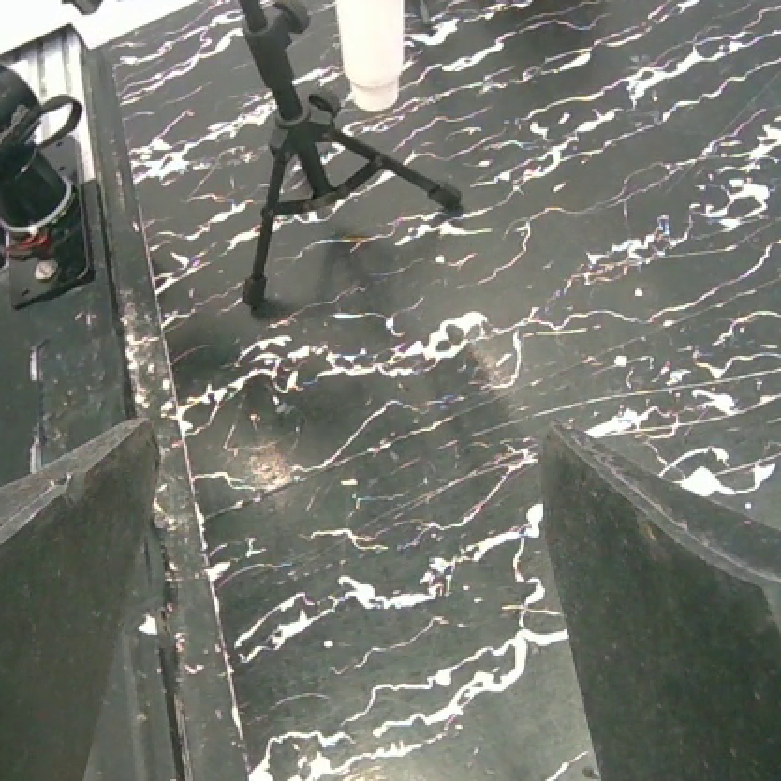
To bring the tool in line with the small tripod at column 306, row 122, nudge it left.
